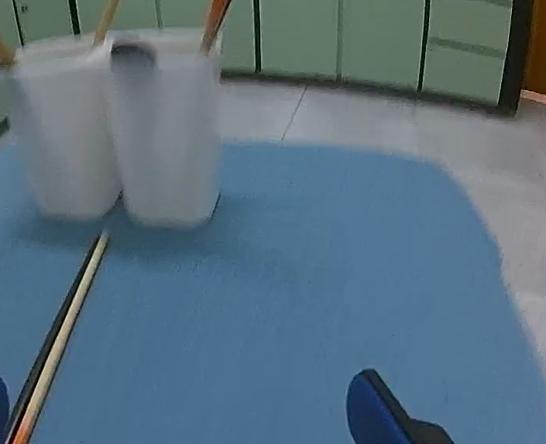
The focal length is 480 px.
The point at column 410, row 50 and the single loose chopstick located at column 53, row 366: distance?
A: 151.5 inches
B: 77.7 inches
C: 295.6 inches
B

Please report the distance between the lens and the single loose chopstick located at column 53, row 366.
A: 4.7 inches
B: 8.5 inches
B

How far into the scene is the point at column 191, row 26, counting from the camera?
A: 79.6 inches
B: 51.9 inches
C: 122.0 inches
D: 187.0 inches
A

